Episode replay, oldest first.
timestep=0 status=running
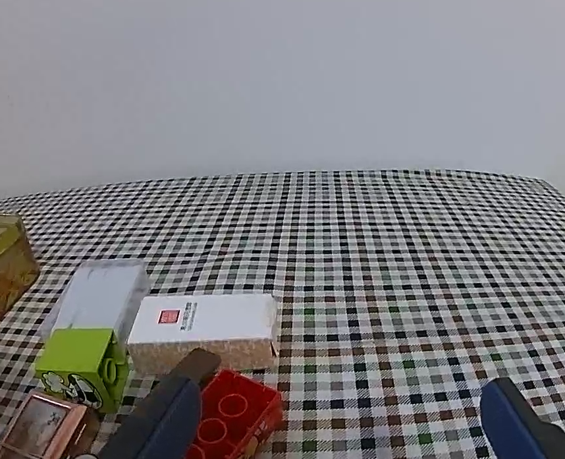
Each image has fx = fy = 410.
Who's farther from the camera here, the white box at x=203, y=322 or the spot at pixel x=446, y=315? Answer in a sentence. Of the white box at x=203, y=322 and the spot at pixel x=446, y=315, the more remote from the camera is the spot at pixel x=446, y=315.
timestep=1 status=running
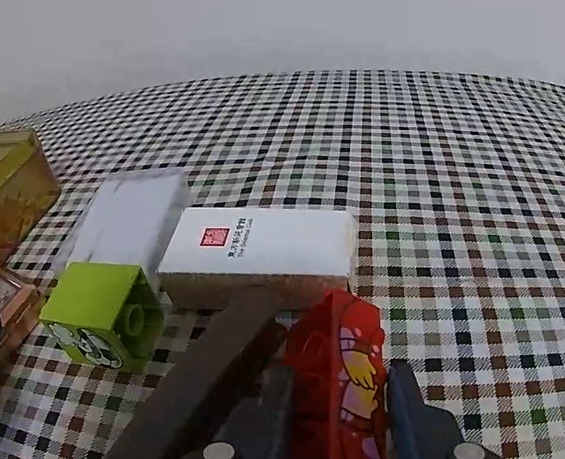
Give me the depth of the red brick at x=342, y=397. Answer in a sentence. From the viewpoint of this photo, the red brick at x=342, y=397 is 4.0 inches away.
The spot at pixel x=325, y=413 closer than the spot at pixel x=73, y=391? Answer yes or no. Yes
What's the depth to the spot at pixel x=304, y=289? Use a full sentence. The distance from the camera to the spot at pixel x=304, y=289 comes out to 5.7 inches.
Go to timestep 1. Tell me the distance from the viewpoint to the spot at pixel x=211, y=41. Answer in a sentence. Seen from the camera, the spot at pixel x=211, y=41 lies at a depth of 15.1 inches.
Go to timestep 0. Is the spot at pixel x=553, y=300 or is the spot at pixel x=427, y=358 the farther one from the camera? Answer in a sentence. Depth comparison of the spot at pixel x=553, y=300 and the spot at pixel x=427, y=358: the farther is the spot at pixel x=553, y=300.
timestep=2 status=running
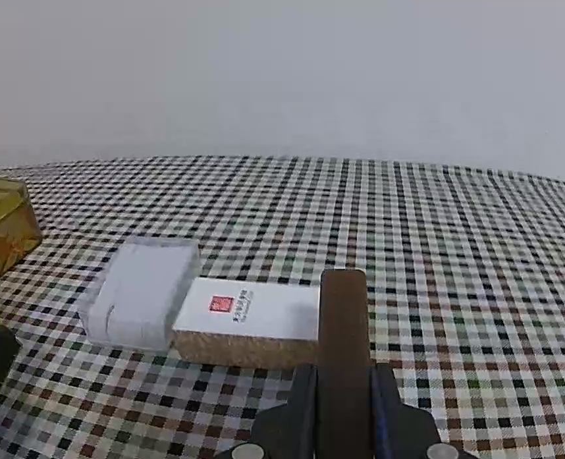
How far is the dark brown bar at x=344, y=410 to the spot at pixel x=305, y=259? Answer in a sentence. A straight line from the dark brown bar at x=344, y=410 to the spot at pixel x=305, y=259 would be 6.7 inches long.
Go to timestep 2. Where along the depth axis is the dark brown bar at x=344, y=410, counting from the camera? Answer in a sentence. The distance from the camera to the dark brown bar at x=344, y=410 comes out to 3.9 inches.
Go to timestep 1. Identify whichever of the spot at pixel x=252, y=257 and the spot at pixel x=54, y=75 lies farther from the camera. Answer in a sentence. When the spot at pixel x=252, y=257 and the spot at pixel x=54, y=75 are compared by camera distance, the farther is the spot at pixel x=54, y=75.
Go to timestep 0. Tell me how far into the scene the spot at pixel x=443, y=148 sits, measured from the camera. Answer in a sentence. The distance between the lens and the spot at pixel x=443, y=148 is 18.2 inches.
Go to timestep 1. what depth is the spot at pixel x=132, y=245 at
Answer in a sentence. The camera is separated from the spot at pixel x=132, y=245 by 6.7 inches.
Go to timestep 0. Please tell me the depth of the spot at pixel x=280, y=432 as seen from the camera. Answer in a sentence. The spot at pixel x=280, y=432 has a depth from the camera of 6.6 inches.
